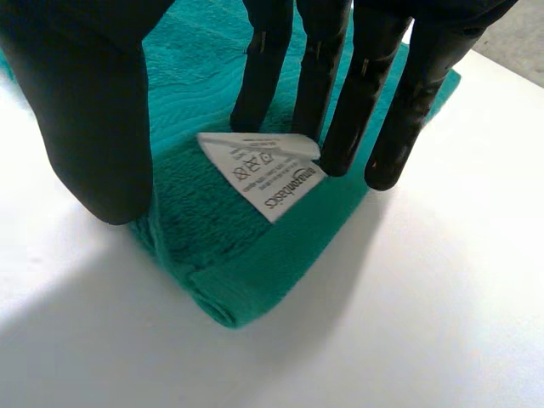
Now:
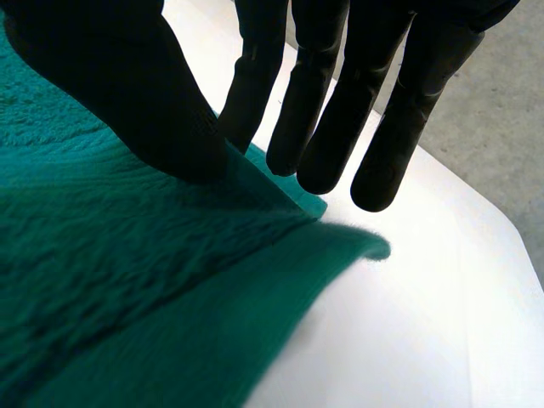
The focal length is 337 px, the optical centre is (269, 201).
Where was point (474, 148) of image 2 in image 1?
out of view
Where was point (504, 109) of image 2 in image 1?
out of view
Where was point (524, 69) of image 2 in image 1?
out of view
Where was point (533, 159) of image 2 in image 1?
out of view
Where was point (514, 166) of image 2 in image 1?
out of view
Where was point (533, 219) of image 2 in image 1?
out of view
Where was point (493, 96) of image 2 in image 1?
out of view
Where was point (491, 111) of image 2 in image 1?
out of view
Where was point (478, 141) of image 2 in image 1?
out of view
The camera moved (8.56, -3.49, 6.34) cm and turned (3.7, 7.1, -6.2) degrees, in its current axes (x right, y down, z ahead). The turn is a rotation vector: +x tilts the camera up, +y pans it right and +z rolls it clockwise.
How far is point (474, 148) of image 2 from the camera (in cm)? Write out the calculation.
In image 1: out of view, so can't triangulate
Estimated depth ≈ 53.1 cm
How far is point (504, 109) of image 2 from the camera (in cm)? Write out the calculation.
In image 1: out of view, so can't triangulate
Estimated depth ≈ 49.3 cm
